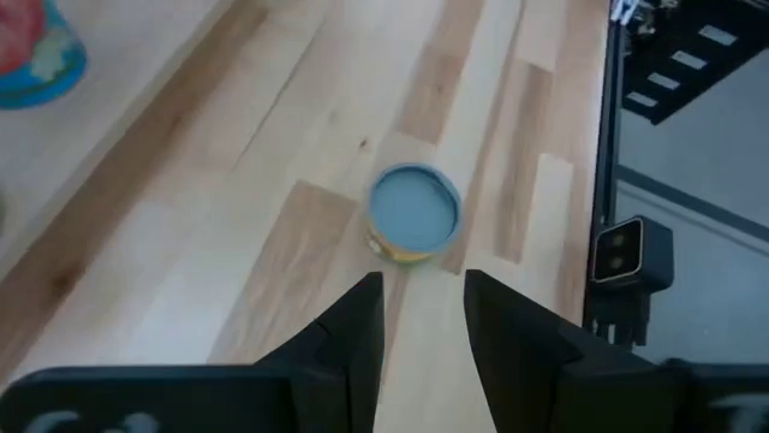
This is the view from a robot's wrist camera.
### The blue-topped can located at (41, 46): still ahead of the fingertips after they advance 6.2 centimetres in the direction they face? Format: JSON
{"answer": true}

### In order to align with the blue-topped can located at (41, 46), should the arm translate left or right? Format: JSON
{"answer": "left"}

